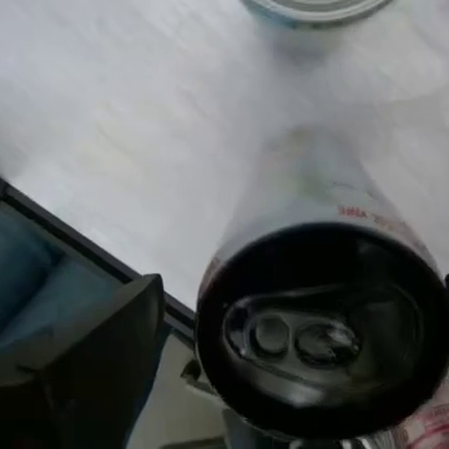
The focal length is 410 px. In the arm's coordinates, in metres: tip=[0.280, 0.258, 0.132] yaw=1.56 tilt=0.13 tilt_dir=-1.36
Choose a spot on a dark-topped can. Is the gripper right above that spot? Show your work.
Dark-topped can: pixel (324, 327)
Where the gripper would land: (311, 292)
Offset right in the picture ≈ 0.004 m
Offset up in the picture ≈ 0.006 m (measured parallel to the ground, though from here the point appears below the landing spot)
Picture right, in the arm's axes = (cos(yaw), sin(yaw)) = (cos(1.56), sin(1.56)) = (0.011, 1.000)
Picture up, in the arm's axes = (-sin(yaw), cos(yaw)) = (-1.000, 0.011)
Move = offset right * picture right + offset up * picture up = 0.004 * (0.011, 1.000) + 0.006 * (-1.000, 0.011) = (-0.006, 0.004) m
New position = tip + move = (0.280, 0.258) + (-0.006, 0.004) = (0.274, 0.262) m
Length of the move = sqrt((-0.006)^2 + 0.004^2) = 0.007 m
Lined up (within 0.02 m)? 0.007 < 0.02, so yes
